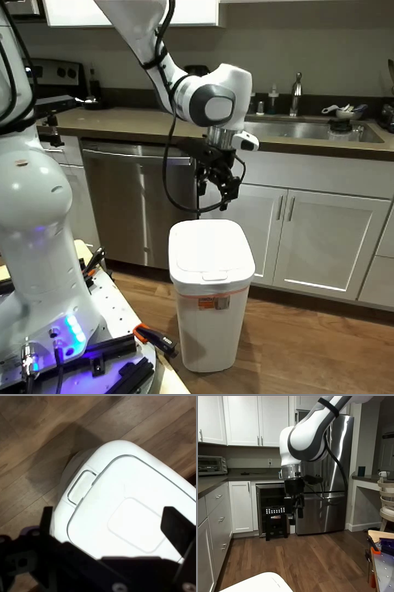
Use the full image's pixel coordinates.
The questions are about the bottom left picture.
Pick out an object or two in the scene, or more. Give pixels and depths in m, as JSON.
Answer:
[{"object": "button", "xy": [81, 487], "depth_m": 0.453}, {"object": "lid", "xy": [136, 486], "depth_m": 0.488}]

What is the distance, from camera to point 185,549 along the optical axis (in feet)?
0.45

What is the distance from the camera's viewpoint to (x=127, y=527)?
0.50 meters

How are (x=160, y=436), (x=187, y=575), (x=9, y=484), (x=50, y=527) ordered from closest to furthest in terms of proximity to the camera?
(x=187, y=575), (x=50, y=527), (x=9, y=484), (x=160, y=436)

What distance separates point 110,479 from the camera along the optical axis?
1.536ft

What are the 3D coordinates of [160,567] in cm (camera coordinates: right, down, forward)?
(2.8, 3.4, 9.5)

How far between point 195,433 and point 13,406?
0.96 meters

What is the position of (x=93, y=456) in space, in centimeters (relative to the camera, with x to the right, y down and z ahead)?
(-1.0, -8.6, 46.2)

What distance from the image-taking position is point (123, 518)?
0.49 metres

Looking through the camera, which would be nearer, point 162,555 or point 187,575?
point 187,575

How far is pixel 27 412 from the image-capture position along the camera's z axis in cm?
95.6

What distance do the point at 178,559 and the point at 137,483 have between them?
0.24m

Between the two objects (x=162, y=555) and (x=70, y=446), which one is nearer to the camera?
(x=162, y=555)

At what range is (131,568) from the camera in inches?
3.66

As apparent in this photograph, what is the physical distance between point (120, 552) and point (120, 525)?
0.07 meters

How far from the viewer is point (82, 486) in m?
0.45

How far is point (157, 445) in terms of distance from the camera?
44.76 inches

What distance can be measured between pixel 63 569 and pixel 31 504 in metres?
1.04
